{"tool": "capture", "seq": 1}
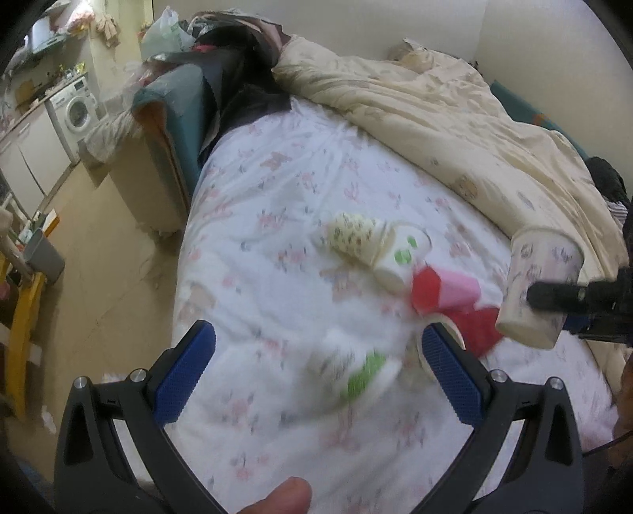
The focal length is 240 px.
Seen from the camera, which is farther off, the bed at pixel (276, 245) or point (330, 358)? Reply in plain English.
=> It's the bed at pixel (276, 245).
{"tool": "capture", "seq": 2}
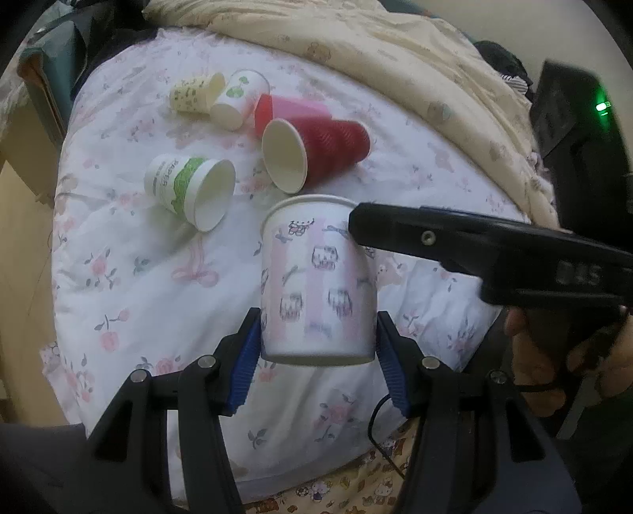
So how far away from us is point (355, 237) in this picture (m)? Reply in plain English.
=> Point (355, 237) sits about 0.102 m away.
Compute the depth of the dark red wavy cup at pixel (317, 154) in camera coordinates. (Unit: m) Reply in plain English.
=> That's 0.237 m.
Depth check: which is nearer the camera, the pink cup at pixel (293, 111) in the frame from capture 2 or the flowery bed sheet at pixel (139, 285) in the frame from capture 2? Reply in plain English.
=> Going with the flowery bed sheet.
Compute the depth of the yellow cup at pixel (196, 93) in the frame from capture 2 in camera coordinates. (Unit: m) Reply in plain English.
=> The depth is 0.251 m.
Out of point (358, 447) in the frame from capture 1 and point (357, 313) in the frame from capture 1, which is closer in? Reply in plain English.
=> Point (358, 447) in the frame from capture 1, by the look of it.
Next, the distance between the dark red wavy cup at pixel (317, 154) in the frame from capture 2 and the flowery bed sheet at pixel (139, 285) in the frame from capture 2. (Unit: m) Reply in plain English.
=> Just about 0.224 m.
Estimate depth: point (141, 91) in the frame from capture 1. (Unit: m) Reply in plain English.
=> 0.230 m, roughly.
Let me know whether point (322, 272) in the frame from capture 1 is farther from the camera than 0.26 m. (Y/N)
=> Y
